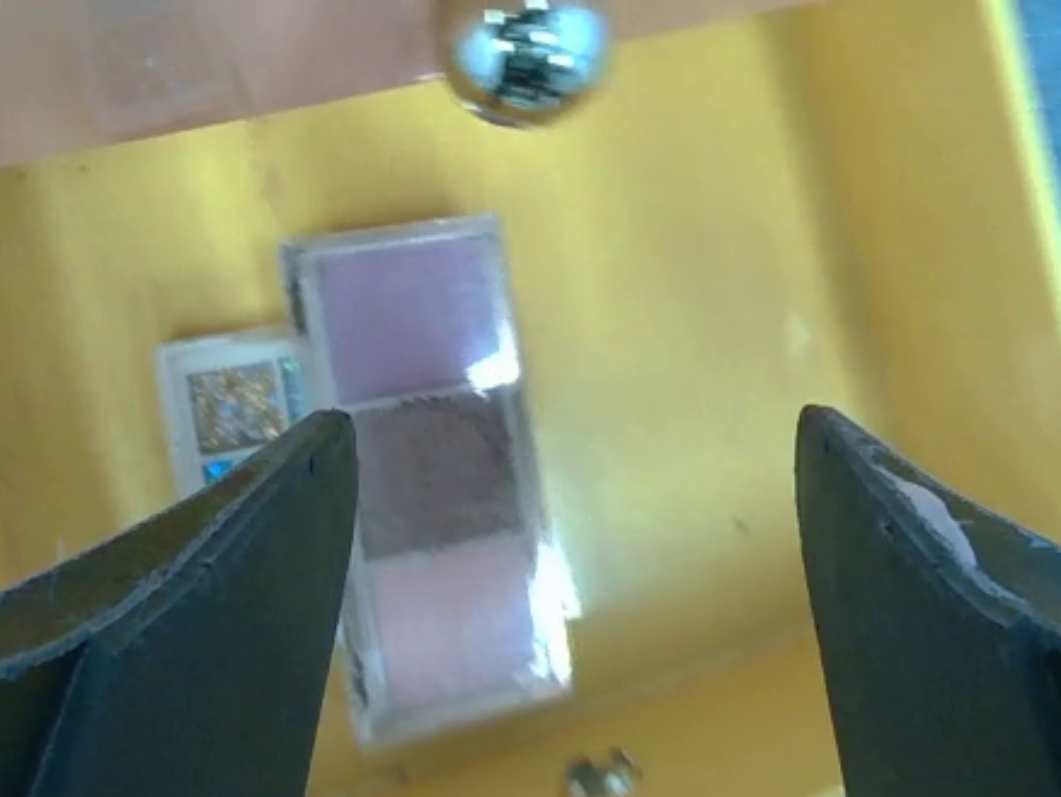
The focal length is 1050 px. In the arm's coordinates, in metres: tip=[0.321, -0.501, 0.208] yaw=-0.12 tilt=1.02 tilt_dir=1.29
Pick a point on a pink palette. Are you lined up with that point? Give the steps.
Pink palette: pixel (434, 456)
Where the gripper would land, going straight down: (484, 431)
Offset right in the picture ≈ -0.010 m
Offset up in the picture ≈ -0.005 m
Picture right, in the arm's axes = (cos(yaw), sin(yaw)) = (cos(-0.12), sin(-0.12)) = (0.993, -0.120)
Picture up, in the arm's axes = (-sin(yaw), cos(yaw)) = (0.120, 0.993)
Move = offset right × picture right + offset up × picture up = -0.010 × (0.993, -0.120) + (-0.005) × (0.120, 0.993) = (-0.011, -0.004) m
Target = tip + move = (0.321, -0.501) + (-0.011, -0.004) = (0.310, -0.505) m
Length of the move = √((-0.011)² + (-0.004)²) = 0.012 m
Lined up (within 0.02 m)? 0.012 < 0.02, so yes
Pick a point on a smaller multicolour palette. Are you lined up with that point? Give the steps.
Smaller multicolour palette: pixel (233, 405)
Where the gripper would land, going straight down: (484, 431)
Offset right in the picture ≈ -0.051 m
Offset up in the picture ≈ 0.005 m
Picture right, in the arm's axes = (cos(yaw), sin(yaw)) = (cos(-0.12), sin(-0.12)) = (0.993, -0.120)
Picture up, in the arm's axes = (-sin(yaw), cos(yaw)) = (0.120, 0.993)
Move = offset right × picture right + offset up × picture up = -0.051 × (0.993, -0.120) + 0.005 × (0.120, 0.993) = (-0.050, 0.011) m
Target = tip + move = (0.321, -0.501) + (-0.050, 0.011) = (0.271, -0.490) m
Length of the move = √((-0.050)² + 0.011²) = 0.051 m
Lined up (within 0.02 m)? 0.051 ≥ 0.02, so no
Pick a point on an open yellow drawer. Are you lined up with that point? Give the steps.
Open yellow drawer: pixel (899, 325)
Where the gripper would land, going straight down: (484, 431)
Offset right in the picture ≈ 0.100 m
Offset up in the picture ≈ 0.024 m
Picture right, in the arm's axes = (cos(yaw), sin(yaw)) = (cos(-0.12), sin(-0.12)) = (0.993, -0.120)
Picture up, in the arm's axes = (-sin(yaw), cos(yaw)) = (0.120, 0.993)
Move = offset right × picture right + offset up × picture up = 0.100 × (0.993, -0.120) + 0.024 × (0.120, 0.993) = (0.102, 0.012) m
Target = tip + move = (0.321, -0.501) + (0.102, 0.012) = (0.423, -0.489) m
Length of the move = √(0.102² + 0.012²) = 0.103 m
Lined up (within 0.02 m)? 0.103 ≥ 0.02, so no
